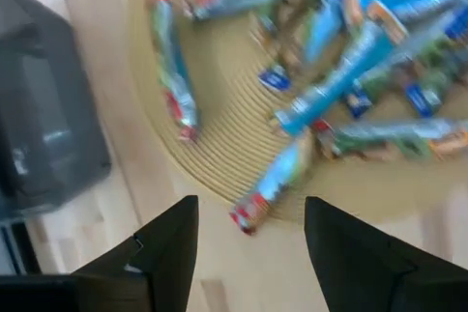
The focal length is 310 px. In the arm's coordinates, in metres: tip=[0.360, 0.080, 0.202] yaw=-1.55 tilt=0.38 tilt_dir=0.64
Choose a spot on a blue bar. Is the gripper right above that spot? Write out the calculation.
Blue bar: pixel (274, 180)
Spot straight below the gripper: (279, 168)
Error right in the picture: about -0.004 m
Error up in the picture: about -0.010 m
Picture right, in the arm's axes = (cos(yaw), sin(yaw)) = (cos(-1.55), sin(-1.55)) = (0.021, -1.000)
Picture up, in the arm's axes = (-sin(yaw), cos(yaw)) = (1.000, 0.021)
Move = error right * picture right + error up * picture up = -0.004 * (0.021, -1.000) + (-0.010) * (1.000, 0.021) = (-0.010, 0.004) m
Goal = tip + move = (0.360, 0.080) + (-0.010, 0.004) = (0.350, 0.084) m
Length of the move = sqrt((-0.010)^2 + 0.004^2) = 0.011 m
Lined up (within 0.02 m)? 0.011 < 0.02, so yes
